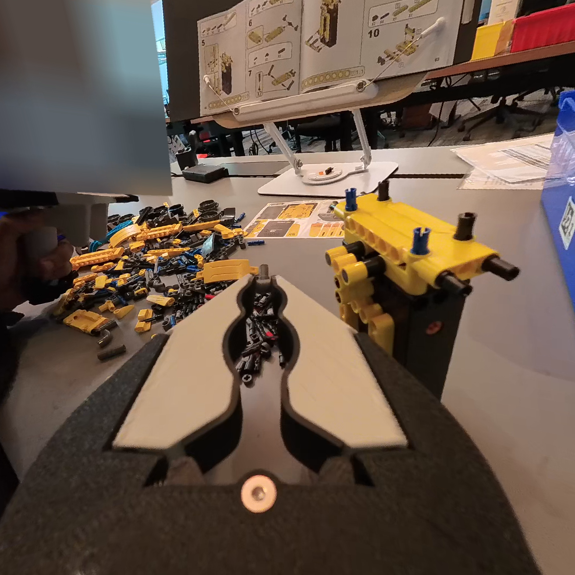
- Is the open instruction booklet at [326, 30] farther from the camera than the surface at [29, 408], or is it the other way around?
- The more distant is the open instruction booklet at [326, 30].
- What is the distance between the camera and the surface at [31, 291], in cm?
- 31.8 cm, roughly.
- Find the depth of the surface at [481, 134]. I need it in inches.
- 124.7 in from the camera.
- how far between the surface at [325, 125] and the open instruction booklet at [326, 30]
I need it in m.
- My estimate is 2.020 m.
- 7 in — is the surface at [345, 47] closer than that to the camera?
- No.
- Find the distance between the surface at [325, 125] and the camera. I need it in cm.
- Approximately 222.4 cm.
